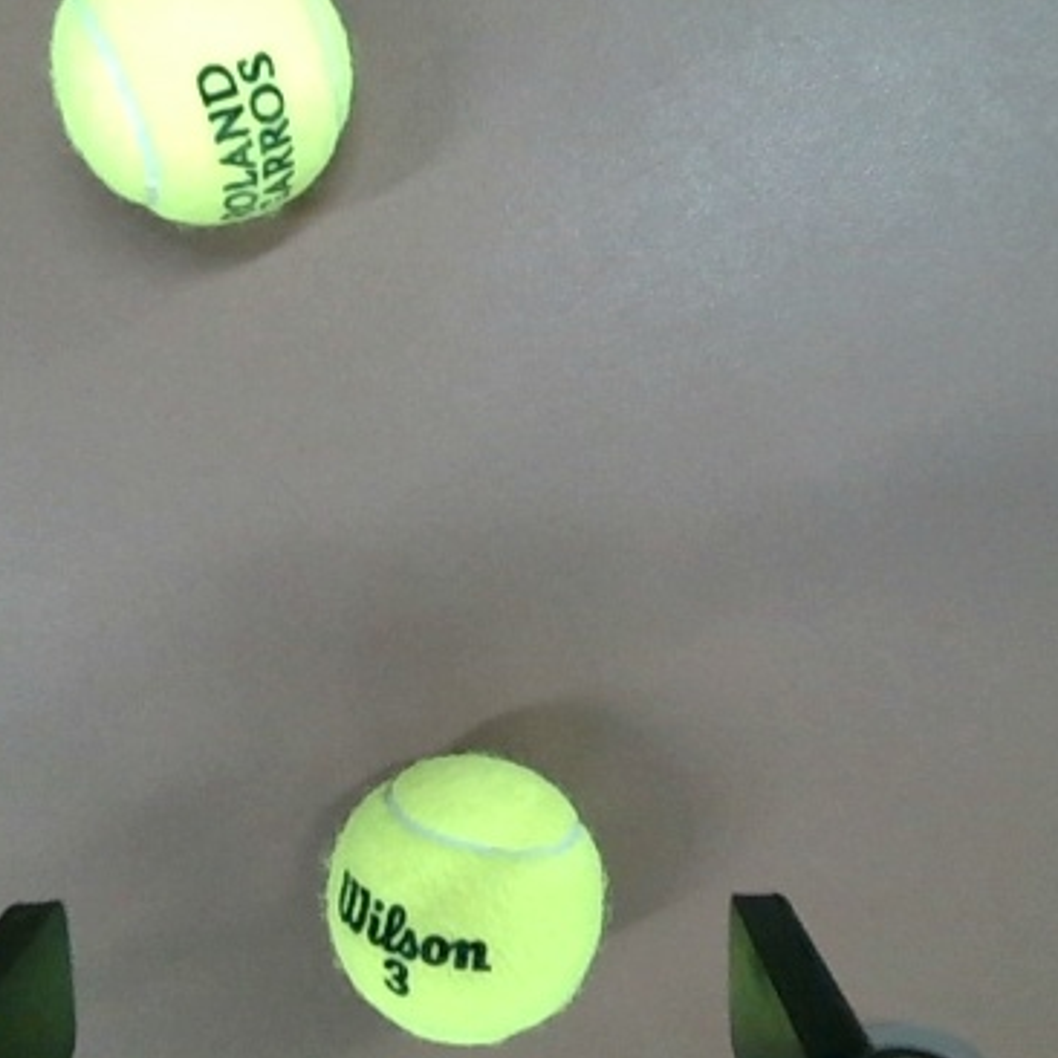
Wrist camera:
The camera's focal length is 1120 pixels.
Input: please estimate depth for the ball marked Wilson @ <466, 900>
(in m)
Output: About 0.247 m.
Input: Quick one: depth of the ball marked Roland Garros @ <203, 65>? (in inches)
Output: Somewhere near 9.1 in.
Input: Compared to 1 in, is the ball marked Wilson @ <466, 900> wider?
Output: yes
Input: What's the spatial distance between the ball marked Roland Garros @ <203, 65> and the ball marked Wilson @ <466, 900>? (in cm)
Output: 18.8 cm
